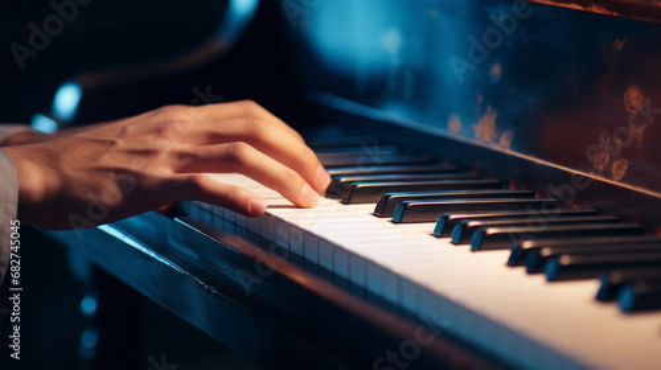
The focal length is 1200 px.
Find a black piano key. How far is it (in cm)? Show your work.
Pixel: (547, 233)
Edges: (471, 241), (644, 229)
Span in the image = √((644 - 471)² + (241 - 229)²) = 173 px
Physical span ≈ 7.5 cm
Depth = focal length × physical span / span in the image = 1200 × 7.5 / 173 = 52.0 cm
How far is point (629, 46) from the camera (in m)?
0.566
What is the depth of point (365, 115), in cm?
77.1
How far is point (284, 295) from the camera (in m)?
0.514
